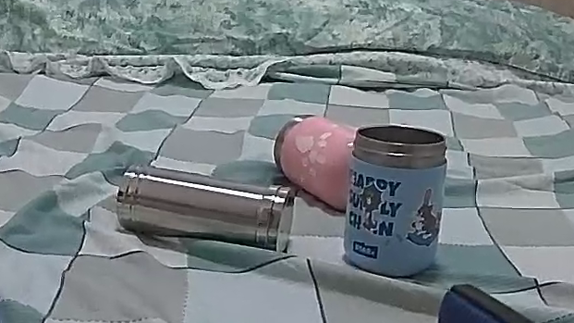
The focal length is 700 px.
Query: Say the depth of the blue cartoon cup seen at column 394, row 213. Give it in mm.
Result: Somewhere near 533 millimeters.
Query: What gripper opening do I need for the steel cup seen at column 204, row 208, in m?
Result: That'd be about 0.055 meters.
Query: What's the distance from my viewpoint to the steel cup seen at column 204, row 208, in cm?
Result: About 59.1 centimeters from the camera.
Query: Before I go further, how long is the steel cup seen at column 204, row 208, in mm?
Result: Around 157 millimeters long.
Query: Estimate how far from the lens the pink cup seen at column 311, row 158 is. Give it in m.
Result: Approximately 0.702 meters.
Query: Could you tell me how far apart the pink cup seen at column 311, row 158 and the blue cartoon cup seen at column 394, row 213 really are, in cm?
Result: ~17.8 centimeters
